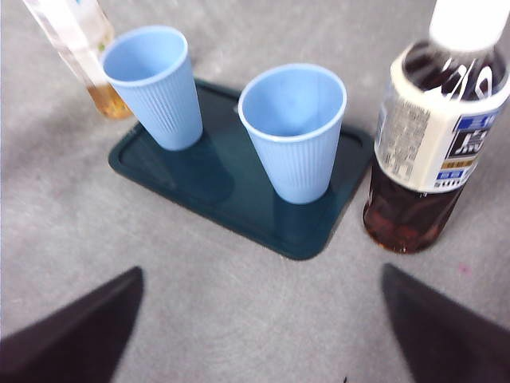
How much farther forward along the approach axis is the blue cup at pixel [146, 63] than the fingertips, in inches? Approximately 11.3in.
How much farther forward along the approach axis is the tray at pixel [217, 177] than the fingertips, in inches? Approximately 9.8in.
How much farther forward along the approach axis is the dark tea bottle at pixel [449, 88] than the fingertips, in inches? Approximately 2.9in.
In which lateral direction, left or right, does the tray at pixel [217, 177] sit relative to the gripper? Left, no doubt.
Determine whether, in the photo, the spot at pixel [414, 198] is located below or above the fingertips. The spot at pixel [414, 198] appears above the fingertips in the photo.
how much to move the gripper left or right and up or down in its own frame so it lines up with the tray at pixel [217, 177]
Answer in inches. You'd move 1.8in left and 2.0in down.
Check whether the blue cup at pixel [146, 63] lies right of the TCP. No
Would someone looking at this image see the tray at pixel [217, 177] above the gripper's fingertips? Yes.
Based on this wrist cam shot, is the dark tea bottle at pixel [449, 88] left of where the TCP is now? No
